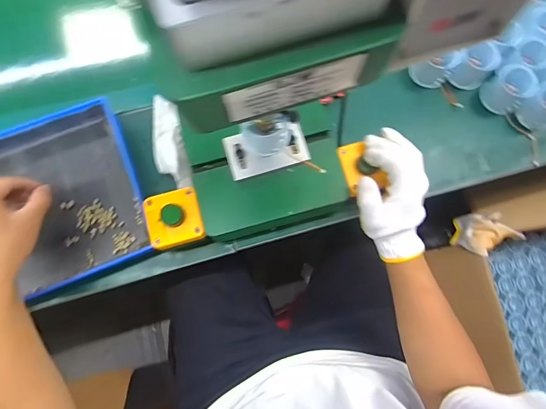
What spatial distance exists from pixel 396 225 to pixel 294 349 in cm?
29.4

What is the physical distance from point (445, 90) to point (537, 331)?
91.5 cm

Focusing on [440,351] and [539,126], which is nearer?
[440,351]

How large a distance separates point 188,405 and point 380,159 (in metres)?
0.496

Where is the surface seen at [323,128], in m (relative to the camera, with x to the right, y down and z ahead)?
(0.068, -0.102, 0.483)

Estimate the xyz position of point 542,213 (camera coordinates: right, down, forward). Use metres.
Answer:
(0.964, 0.030, 1.250)

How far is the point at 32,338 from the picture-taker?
0.424 metres

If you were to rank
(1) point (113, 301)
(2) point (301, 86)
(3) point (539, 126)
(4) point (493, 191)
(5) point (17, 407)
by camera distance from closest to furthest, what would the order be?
(2) point (301, 86), (5) point (17, 407), (3) point (539, 126), (1) point (113, 301), (4) point (493, 191)

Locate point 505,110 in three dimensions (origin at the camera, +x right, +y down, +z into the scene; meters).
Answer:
(0.359, -0.146, 0.543)

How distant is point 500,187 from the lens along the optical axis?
135.4 centimetres

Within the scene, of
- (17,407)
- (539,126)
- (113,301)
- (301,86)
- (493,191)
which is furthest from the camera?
(493,191)

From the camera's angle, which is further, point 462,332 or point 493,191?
point 493,191

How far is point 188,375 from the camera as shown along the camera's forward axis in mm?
602

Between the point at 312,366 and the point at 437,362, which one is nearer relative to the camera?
the point at 437,362

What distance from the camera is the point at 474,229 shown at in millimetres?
821

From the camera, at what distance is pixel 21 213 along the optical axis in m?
0.416

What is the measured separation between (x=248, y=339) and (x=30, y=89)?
0.553 metres

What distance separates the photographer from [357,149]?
0.470 meters

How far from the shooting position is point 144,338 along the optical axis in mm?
1196

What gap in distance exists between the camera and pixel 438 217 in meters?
1.228

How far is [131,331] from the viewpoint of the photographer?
3.889ft

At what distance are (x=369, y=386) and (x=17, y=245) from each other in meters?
0.481

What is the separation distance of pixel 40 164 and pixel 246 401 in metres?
0.457
